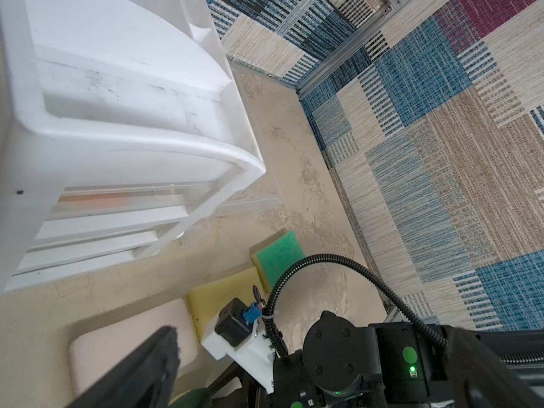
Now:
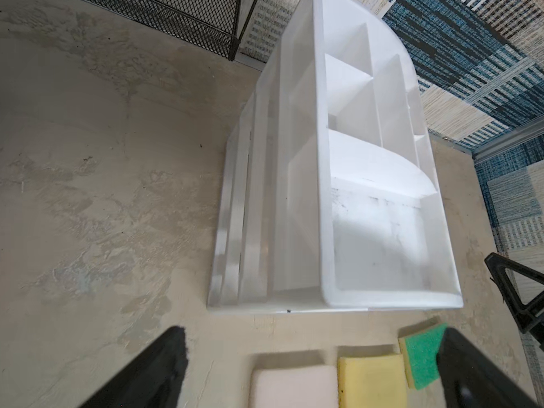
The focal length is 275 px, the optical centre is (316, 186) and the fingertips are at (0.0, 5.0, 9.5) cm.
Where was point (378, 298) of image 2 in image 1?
[124, 132]
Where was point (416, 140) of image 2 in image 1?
[198, 32]
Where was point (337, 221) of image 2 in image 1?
[103, 102]
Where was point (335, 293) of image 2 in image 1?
[42, 117]
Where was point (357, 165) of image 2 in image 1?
[108, 33]
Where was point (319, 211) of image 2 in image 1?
[0, 26]
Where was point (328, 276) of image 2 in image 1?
[26, 98]
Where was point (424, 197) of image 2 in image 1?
[222, 89]
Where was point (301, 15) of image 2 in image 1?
out of view
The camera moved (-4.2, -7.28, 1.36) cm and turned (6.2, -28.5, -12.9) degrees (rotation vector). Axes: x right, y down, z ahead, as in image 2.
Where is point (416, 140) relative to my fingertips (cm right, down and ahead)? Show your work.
Match in image 1: (198, 32)
Lens distortion: small, but non-square pixels can throw off triangulation
Depth by eye ≈ 28.2 cm
Right of the camera ≈ 10.3 cm
Down from the camera ≈ -4.4 cm
From the fingertips = (right, down, depth) - fingertips = (10.3, -4.4, 28.2) - (0.0, 5.0, 9.5) = (10.3, -9.4, 18.7) cm
If I closed now, would that point be between the fingertips? no
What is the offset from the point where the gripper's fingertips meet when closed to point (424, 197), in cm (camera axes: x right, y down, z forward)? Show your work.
Match in image 1: (222, 89)
Lens distortion: small, but non-square pixels can throw off triangulation
Depth by eye ≈ 27.1 cm
Right of the camera = (x - centre x) × depth / focal length = (424 - 316) × 27.1 / 275 = 10.6 cm
Down from the camera = (y - centre y) × depth / focal length = (197 - 186) × 27.1 / 275 = 1.1 cm
From the fingertips = (right, down, depth) - fingertips = (10.6, 1.1, 27.1) - (0.0, 5.0, 9.5) = (10.6, -3.9, 17.6) cm
If I closed now, would that point be between the fingertips? no
